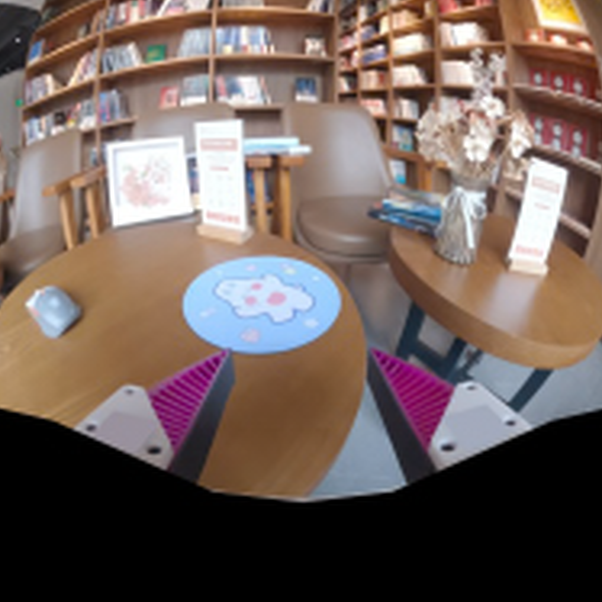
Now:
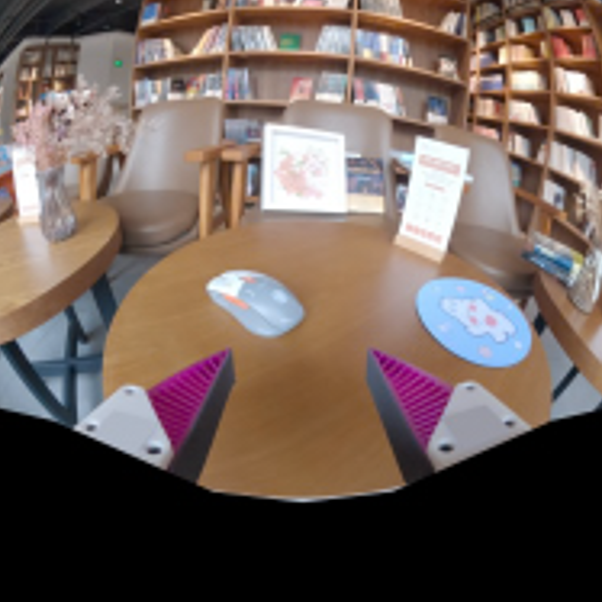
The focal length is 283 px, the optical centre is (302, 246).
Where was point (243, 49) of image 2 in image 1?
[111, 71]
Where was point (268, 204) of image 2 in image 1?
[118, 220]
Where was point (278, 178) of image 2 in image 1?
[124, 194]
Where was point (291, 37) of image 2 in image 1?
[156, 48]
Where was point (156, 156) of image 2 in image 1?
[35, 195]
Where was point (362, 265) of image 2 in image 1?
[152, 263]
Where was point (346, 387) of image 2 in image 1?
[90, 376]
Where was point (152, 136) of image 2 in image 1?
[31, 177]
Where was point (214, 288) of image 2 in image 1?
[29, 304]
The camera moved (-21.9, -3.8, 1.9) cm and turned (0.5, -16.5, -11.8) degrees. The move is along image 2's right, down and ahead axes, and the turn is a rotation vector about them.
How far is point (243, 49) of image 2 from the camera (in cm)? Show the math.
Same point in image 1: (111, 71)
Lens distortion: too large to triangulate
Depth ≈ 158.3 cm
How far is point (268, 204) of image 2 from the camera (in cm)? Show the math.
Same point in image 1: (118, 220)
Lens distortion: too large to triangulate
Depth ≈ 87.7 cm
